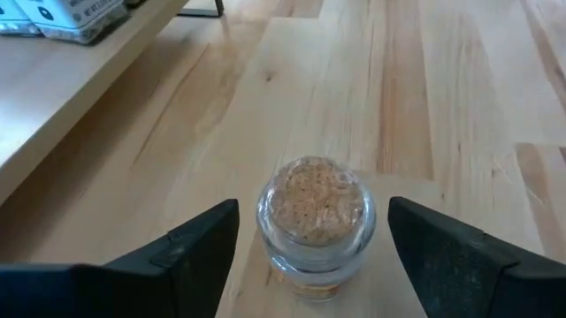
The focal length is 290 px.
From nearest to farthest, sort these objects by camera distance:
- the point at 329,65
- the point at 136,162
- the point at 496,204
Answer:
the point at 496,204, the point at 136,162, the point at 329,65

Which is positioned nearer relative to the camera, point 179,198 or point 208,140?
point 179,198

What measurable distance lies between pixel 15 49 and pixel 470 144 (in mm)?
287

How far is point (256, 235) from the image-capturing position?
142 mm

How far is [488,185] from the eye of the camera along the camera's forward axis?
0.15 meters

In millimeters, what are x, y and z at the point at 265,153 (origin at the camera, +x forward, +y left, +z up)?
(172, 11, 5)

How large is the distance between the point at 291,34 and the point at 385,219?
0.587 feet

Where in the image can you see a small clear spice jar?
(316,220)

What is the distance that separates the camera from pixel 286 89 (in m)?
0.20

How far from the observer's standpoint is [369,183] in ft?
0.51

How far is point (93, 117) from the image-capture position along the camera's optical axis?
20.4 cm

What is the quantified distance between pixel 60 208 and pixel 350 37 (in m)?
0.23

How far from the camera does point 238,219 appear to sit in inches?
4.17

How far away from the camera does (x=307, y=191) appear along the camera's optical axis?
87 millimetres

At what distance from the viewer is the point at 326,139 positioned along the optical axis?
6.87 inches

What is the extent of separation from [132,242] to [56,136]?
0.07 metres

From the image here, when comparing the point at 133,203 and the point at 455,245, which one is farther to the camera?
the point at 133,203

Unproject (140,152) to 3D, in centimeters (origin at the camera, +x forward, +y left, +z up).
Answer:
(18.1, 9.2, 0.6)
